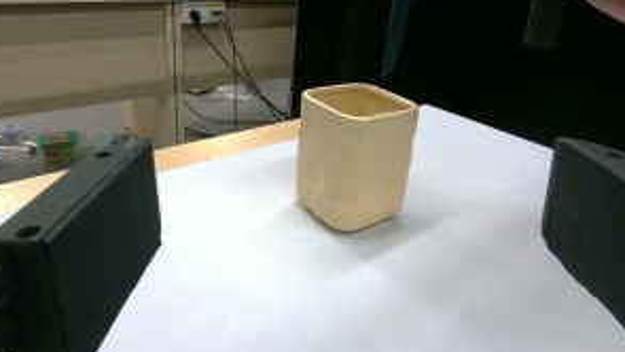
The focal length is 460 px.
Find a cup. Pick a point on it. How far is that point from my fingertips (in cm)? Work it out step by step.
Where the fingertips would meet: at (354, 158), depth ≈ 11.4 cm
Cup: at (356, 119), depth ≈ 35.3 cm
Ahead = object depth - fingertip depth = 35.3 - 11.4 = 23.9 cm
Right of the fingertips ≈ 2.2 cm
Down from the fingertips ≈ -1.3 cm
Straight-line distance = √(ahead² + right² + down²) = √(23.9² + 2.2² + (-1.3)²) = 24.0 cm
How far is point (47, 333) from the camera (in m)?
0.064
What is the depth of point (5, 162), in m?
1.767
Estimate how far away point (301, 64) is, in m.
1.572
